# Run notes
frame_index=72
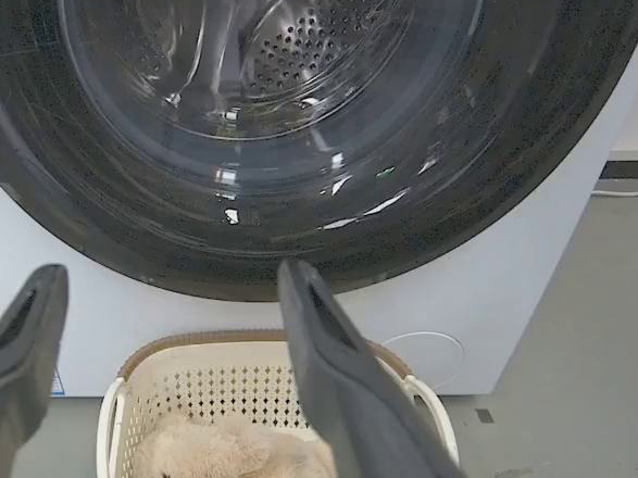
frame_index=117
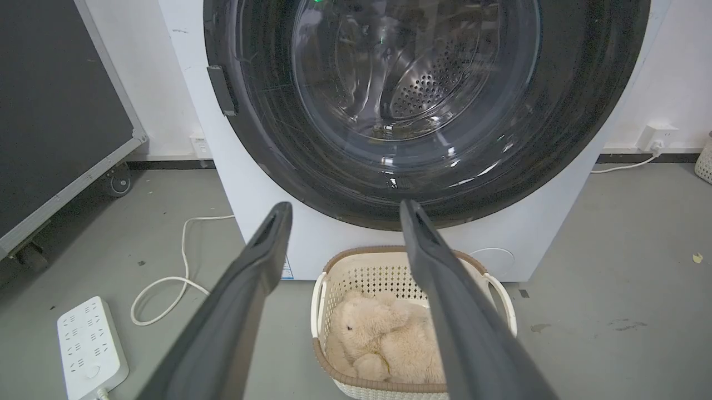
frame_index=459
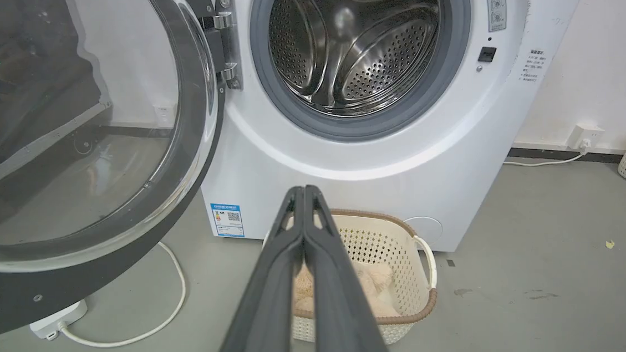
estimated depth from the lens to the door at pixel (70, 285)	11.7 in
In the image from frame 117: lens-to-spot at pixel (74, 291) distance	26.7 in
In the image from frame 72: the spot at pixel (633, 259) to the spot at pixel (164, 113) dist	34.5 in
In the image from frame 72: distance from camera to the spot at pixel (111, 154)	16.4 in
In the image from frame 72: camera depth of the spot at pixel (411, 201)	18.2 in
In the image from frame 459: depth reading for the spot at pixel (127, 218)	11.8 in
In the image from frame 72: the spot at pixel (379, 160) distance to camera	18.6 in
